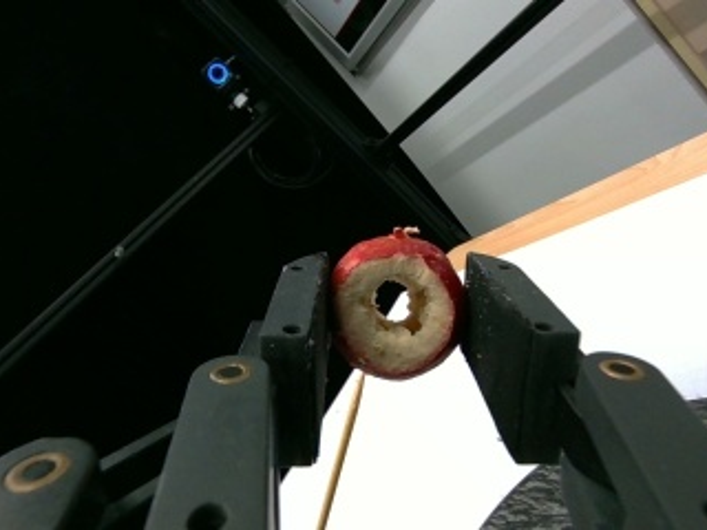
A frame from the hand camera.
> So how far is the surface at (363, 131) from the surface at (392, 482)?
128.5 cm
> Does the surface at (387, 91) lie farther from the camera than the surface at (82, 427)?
yes
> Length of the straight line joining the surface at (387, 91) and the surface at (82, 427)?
135.0 cm
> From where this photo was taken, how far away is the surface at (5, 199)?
112.1 cm
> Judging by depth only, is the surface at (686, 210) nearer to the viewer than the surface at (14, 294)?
yes
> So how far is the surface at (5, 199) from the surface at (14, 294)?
22.6 cm
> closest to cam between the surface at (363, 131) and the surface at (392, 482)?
the surface at (392, 482)
